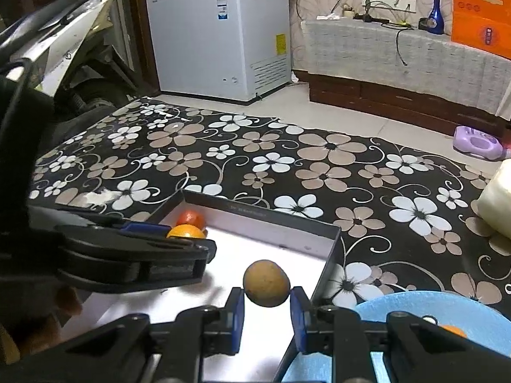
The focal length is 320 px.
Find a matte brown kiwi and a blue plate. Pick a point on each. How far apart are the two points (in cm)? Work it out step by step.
Matte brown kiwi: pixel (266, 282), depth ≈ 14.5 cm
Blue plate: pixel (489, 331), depth ≈ 19.3 cm
Difference across the image ≈ 18.3 cm
Depth difference = 19.3 − 14.5 = 4.8 cm
Straight-line distance = √(difference across the image² + depth difference²) = √(18.3² + 4.8²) = 18.9 cm
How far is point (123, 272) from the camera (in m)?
0.12
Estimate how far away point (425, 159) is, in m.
0.44
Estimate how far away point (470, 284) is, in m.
0.26
